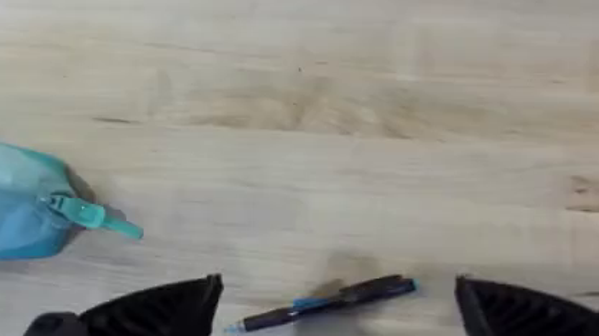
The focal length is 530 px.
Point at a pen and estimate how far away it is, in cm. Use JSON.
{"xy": [382, 287], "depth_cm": 37.8}
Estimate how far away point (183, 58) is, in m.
0.423
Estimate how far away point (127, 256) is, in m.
0.408
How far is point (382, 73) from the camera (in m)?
0.406
